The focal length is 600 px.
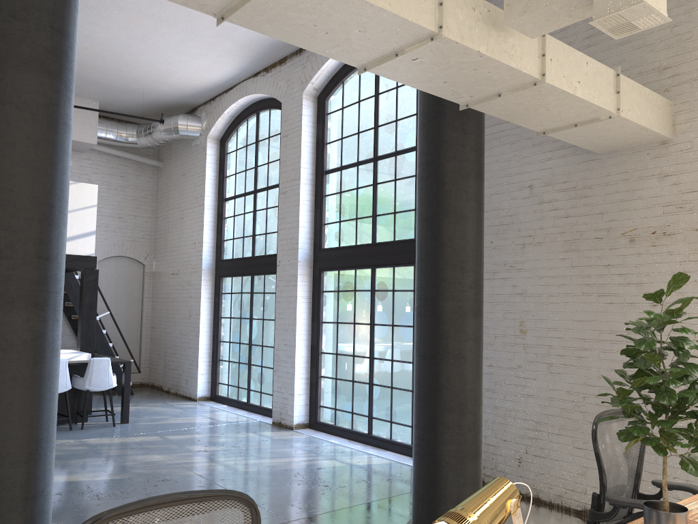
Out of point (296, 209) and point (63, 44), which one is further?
point (296, 209)

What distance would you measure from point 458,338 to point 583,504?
6.27 feet

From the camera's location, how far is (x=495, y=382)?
227 inches

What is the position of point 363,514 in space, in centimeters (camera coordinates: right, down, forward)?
(12, 197, 491)

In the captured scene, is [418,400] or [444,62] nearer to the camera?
[444,62]

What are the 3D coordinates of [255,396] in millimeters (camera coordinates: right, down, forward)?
(-1498, 2006, 9730)

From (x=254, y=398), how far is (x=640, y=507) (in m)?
7.41

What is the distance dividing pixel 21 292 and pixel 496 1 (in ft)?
17.2

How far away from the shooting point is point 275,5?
8.92 feet

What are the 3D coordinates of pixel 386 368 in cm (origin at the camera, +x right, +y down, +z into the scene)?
(46, 118, 741)

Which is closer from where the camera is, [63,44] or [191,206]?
[63,44]

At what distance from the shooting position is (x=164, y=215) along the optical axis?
12.3m

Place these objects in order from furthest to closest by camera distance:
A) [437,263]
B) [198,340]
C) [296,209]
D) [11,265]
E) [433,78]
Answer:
1. [198,340]
2. [296,209]
3. [437,263]
4. [433,78]
5. [11,265]

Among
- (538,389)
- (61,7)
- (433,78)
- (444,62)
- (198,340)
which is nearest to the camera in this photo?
(61,7)

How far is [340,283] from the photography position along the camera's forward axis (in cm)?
821

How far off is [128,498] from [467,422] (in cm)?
298

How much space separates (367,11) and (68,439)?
22.0ft

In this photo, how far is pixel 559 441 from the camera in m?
5.21

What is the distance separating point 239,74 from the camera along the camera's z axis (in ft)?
32.0

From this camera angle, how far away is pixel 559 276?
5295 mm

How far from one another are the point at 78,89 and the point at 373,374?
7412 millimetres

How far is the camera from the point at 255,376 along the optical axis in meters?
9.76

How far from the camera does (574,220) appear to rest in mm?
5222
